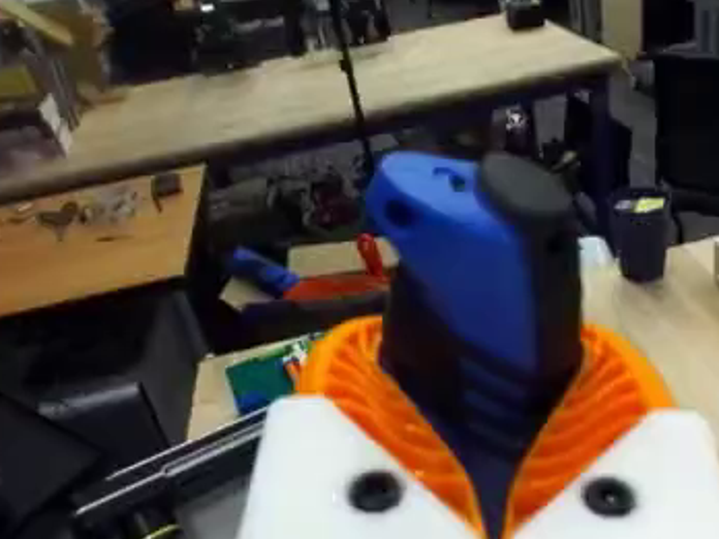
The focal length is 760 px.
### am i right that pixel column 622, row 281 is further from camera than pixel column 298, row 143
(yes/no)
No

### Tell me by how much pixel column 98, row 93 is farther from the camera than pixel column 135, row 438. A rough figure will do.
Approx. 1.6m

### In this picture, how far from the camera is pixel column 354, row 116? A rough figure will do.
Approx. 2.4m

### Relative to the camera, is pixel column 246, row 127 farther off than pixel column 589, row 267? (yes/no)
Yes

